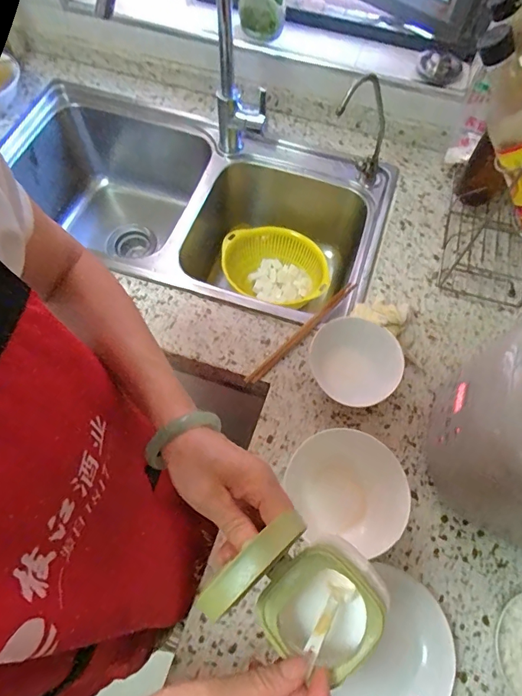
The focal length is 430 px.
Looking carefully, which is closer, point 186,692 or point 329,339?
point 186,692

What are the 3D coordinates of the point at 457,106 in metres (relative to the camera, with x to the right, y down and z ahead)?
(0.350, -0.428, 0.776)

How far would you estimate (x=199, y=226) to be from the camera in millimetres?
925

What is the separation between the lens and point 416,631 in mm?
492

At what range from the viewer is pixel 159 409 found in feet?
1.14

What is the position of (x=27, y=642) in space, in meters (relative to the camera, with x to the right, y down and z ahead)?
(-0.139, 0.175, 0.251)

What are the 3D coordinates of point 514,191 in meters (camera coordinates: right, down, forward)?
(0.320, -0.197, 0.547)

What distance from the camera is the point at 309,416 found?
0.63 m

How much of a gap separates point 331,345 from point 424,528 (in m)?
0.27

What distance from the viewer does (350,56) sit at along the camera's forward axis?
0.82 m

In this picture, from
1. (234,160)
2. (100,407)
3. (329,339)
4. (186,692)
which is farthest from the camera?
(234,160)

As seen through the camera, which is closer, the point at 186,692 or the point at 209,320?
the point at 186,692

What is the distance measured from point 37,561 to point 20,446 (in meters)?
0.09

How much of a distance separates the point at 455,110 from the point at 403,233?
0.779 ft

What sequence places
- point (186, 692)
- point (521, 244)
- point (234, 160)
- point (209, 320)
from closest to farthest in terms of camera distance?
1. point (186, 692)
2. point (209, 320)
3. point (521, 244)
4. point (234, 160)

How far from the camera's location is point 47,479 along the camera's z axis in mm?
277

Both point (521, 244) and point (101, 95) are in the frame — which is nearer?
point (521, 244)

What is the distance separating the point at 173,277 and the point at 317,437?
37.4 centimetres

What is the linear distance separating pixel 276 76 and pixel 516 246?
0.55 metres

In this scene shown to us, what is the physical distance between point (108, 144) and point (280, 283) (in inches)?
21.00

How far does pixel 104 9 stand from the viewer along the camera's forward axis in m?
0.60

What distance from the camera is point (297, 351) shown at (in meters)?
0.67

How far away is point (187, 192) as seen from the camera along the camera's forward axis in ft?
3.41
